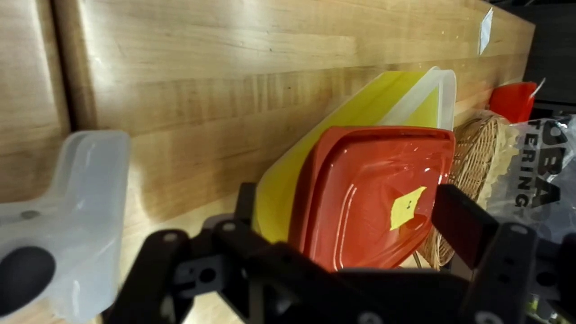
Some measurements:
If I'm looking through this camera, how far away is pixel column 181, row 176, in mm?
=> 191 mm
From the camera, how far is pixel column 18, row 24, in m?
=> 0.125 m
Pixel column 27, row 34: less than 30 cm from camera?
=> Yep
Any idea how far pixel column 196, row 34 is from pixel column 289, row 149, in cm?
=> 11.3 cm
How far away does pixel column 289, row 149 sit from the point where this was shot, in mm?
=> 262 mm
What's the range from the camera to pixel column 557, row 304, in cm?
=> 11.3 cm
